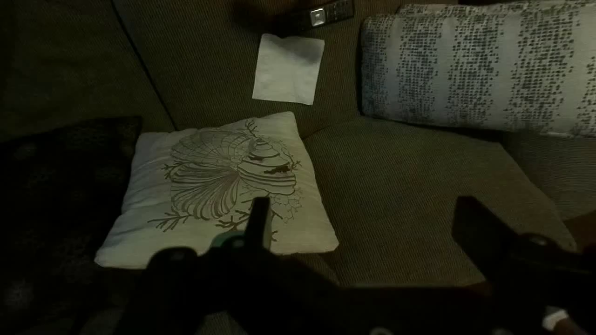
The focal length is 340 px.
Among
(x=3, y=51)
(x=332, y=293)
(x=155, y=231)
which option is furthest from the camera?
(x=3, y=51)

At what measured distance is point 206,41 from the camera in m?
0.780

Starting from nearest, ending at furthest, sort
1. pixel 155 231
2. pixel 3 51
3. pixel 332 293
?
pixel 332 293
pixel 155 231
pixel 3 51

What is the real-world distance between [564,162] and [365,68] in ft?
1.687

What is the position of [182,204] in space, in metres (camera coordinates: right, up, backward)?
(-0.210, -0.062, -0.609)

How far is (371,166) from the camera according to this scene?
86.0 centimetres

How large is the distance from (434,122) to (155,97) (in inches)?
27.29

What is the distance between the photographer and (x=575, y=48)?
0.645 meters

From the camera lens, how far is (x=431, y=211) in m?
0.762

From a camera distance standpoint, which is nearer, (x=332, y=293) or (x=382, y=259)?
(x=332, y=293)

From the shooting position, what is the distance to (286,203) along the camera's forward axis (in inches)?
25.69

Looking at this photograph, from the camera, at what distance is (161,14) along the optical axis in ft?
2.398

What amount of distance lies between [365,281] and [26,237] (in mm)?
643

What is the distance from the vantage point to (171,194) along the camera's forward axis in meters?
0.629

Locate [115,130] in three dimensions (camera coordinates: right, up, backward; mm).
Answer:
(-429, 91, -793)

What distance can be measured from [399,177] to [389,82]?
0.775 feet

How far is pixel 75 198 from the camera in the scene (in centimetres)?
66.7

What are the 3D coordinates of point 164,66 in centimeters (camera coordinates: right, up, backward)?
(-31.2, 23.9, -78.6)

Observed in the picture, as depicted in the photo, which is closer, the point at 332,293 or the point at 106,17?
the point at 332,293

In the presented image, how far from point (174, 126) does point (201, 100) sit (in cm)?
10.0

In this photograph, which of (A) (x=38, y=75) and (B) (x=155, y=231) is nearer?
(B) (x=155, y=231)

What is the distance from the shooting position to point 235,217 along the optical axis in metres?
0.607

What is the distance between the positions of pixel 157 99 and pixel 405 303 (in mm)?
856
